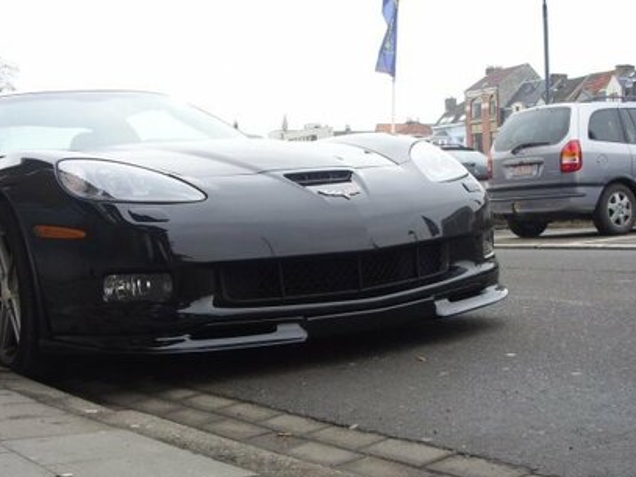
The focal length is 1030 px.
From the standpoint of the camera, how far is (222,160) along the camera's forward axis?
15.4 ft

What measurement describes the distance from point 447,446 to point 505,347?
1.48 meters

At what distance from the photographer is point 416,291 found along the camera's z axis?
4.62 meters

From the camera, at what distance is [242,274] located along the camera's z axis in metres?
4.24

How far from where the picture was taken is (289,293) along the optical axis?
14.2 feet

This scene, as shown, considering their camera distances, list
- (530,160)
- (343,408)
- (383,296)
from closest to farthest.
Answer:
1. (343,408)
2. (383,296)
3. (530,160)

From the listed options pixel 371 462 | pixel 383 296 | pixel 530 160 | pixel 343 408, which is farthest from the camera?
pixel 530 160

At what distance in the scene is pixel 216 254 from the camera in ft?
13.6

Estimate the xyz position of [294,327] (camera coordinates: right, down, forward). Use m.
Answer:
(-0.10, 0.37, 4.30)

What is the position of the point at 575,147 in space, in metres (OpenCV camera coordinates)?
(2.99, -1.05, 12.15)

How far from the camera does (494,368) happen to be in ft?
14.0

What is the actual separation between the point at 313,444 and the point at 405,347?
4.80 ft

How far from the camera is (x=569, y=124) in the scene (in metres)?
12.4

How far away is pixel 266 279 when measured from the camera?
4.30m

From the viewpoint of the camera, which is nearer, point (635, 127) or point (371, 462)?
point (371, 462)

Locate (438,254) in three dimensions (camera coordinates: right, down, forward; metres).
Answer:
(0.55, 0.07, 4.77)

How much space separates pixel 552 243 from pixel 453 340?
646 centimetres

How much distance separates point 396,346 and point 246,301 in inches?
36.0

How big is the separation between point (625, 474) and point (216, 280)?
1884 millimetres

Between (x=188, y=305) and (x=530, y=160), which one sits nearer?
(x=188, y=305)

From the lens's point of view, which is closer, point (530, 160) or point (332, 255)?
point (332, 255)

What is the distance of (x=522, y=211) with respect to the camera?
41.6 ft

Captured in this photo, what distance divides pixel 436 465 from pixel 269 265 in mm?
1421
